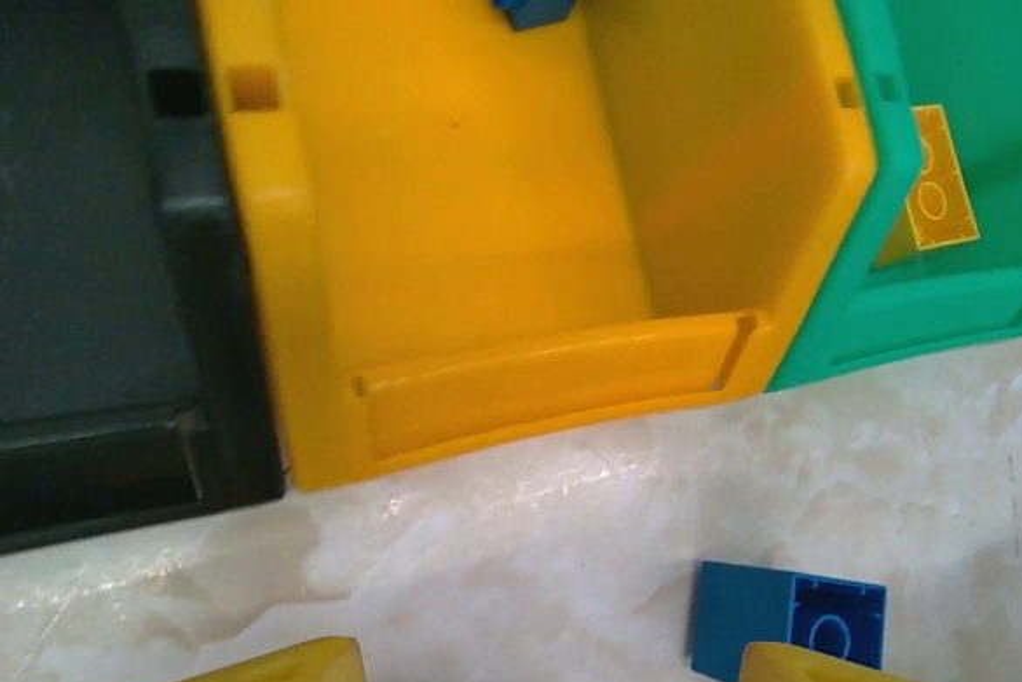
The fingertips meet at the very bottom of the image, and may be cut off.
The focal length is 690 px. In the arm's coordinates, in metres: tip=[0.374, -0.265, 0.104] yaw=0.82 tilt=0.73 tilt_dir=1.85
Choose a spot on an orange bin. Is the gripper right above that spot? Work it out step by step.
Orange bin: pixel (576, 222)
Going straight down, the gripper lands at: (407, 608)
Error right in the picture: about 0.044 m
Error up in the picture: about 0.108 m
Picture right, in the arm's axes = (cos(yaw), sin(yaw)) = (cos(0.82), sin(0.82)) = (0.682, 0.731)
Picture up, in the arm's axes = (-sin(yaw), cos(yaw)) = (-0.731, 0.682)
Move = error right * picture right + error up * picture up = 0.044 * (0.682, 0.731) + 0.108 * (-0.731, 0.682) = (-0.049, 0.106) m
New position = tip + move = (0.374, -0.265) + (-0.049, 0.106) = (0.325, -0.159) m
Length of the move = sqrt((-0.049)^2 + 0.106^2) = 0.117 m
Lined up (within 0.02 m)? 0.117 >= 0.02, so no
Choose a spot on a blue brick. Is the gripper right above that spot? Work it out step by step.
Blue brick: pixel (745, 606)
Going straight down, the gripper lands at: (407, 608)
Error right in the picture: about 0.084 m
Error up in the picture: about 0.001 m
Picture right, in the arm's axes = (cos(yaw), sin(yaw)) = (cos(0.82), sin(0.82)) = (0.682, 0.731)
Picture up, in the arm's axes = (-sin(yaw), cos(yaw)) = (-0.731, 0.682)
Move = error right * picture right + error up * picture up = 0.084 * (0.682, 0.731) + 0.001 * (-0.731, 0.682) = (0.057, 0.062) m
New position = tip + move = (0.374, -0.265) + (0.057, 0.062) = (0.431, -0.203) m
Length of the move = sqrt(0.057^2 + 0.062^2) = 0.084 m
Lined up (within 0.02 m)? 0.084 >= 0.02, so no
